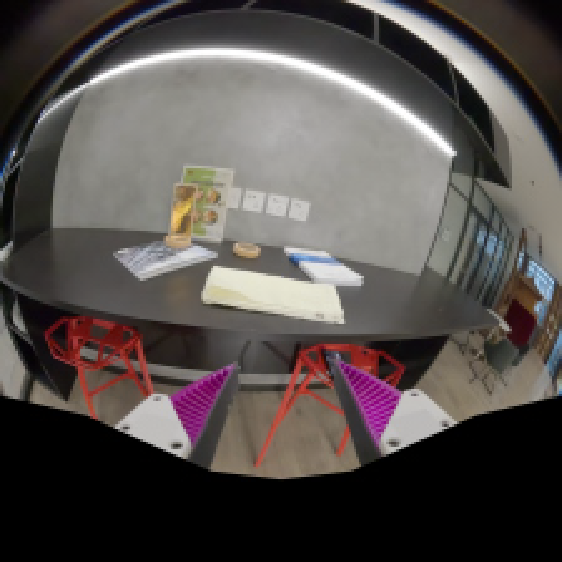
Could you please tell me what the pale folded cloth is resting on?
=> The pale folded cloth is resting on the dark table.
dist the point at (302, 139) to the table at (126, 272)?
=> 848 mm
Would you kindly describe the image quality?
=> Slightly blurry, with strong fisheye distortion.
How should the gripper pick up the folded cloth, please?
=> Pinch it gently by a folded edge and lift slowly so that it stays folded.
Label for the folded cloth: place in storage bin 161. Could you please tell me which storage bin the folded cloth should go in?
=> Storage bin 161.
